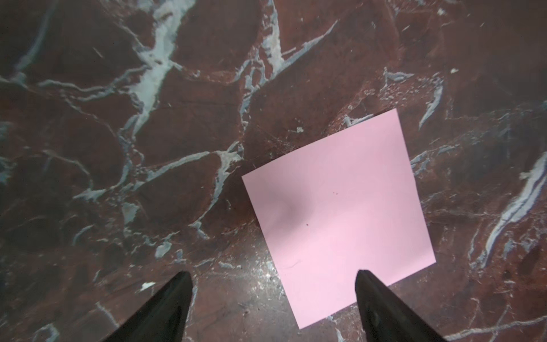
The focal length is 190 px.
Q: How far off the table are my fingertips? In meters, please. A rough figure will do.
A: 0.04
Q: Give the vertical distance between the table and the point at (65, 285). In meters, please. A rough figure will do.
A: 0.00
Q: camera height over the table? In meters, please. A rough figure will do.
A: 0.13
